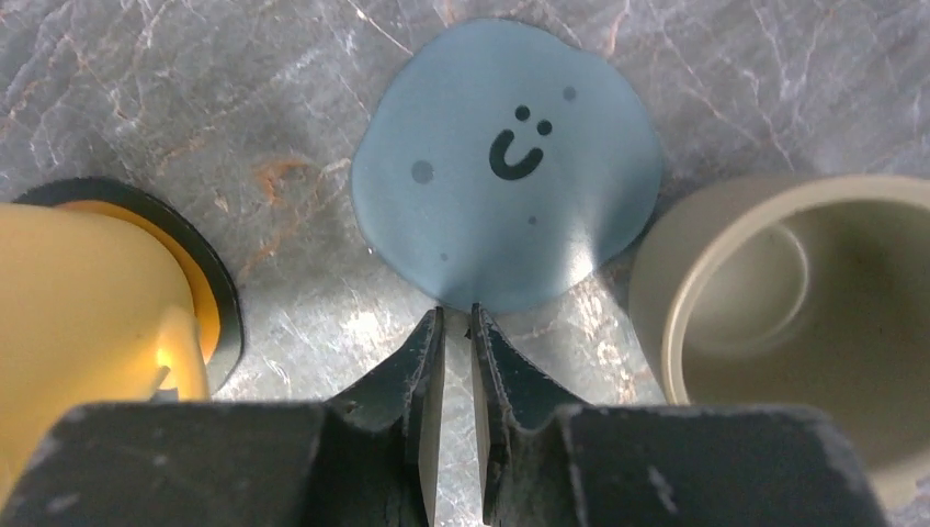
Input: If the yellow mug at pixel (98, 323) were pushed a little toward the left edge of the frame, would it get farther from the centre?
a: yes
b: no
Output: a
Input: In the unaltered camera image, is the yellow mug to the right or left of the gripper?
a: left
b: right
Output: a
